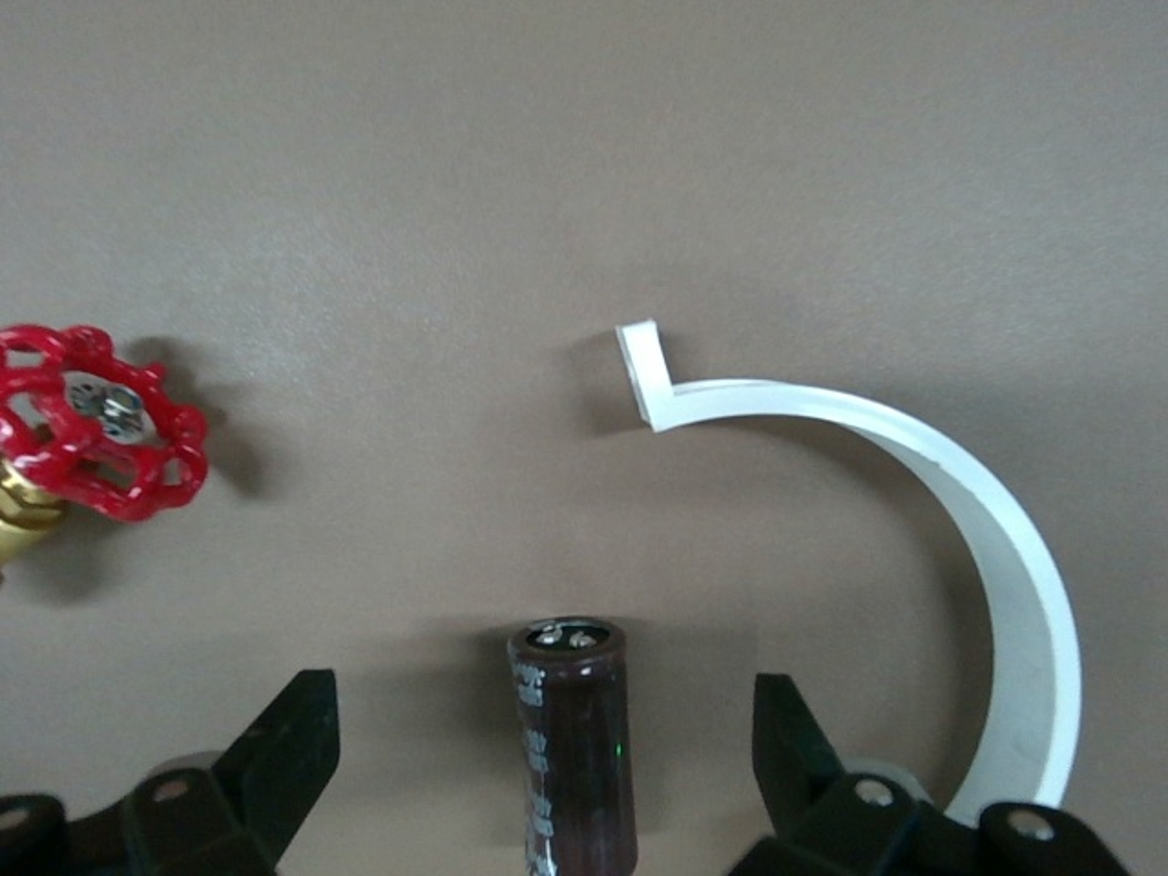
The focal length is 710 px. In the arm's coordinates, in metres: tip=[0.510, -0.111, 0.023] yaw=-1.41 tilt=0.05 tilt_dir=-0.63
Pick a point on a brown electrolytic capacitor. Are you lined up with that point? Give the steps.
Brown electrolytic capacitor: pixel (570, 749)
Going straight down, the gripper lands at: (545, 707)
Offset right in the picture ≈ 0.005 m
Offset up in the picture ≈ -0.011 m
Picture right, in the arm's axes = (cos(yaw), sin(yaw)) = (cos(-1.41), sin(-1.41)) = (0.160, -0.987)
Picture up, in the arm's axes = (-sin(yaw), cos(yaw)) = (0.987, 0.160)
Move = offset right × picture right + offset up × picture up = 0.005 × (0.160, -0.987) + (-0.011) × (0.987, 0.160) = (-0.010, -0.007) m
Goal = tip + move = (0.510, -0.111) + (-0.010, -0.007) = (0.500, -0.118) m
Length of the move = √((-0.010)² + (-0.007)²) = 0.012 m
Lined up (within 0.02 m)? 0.012 < 0.02, so yes
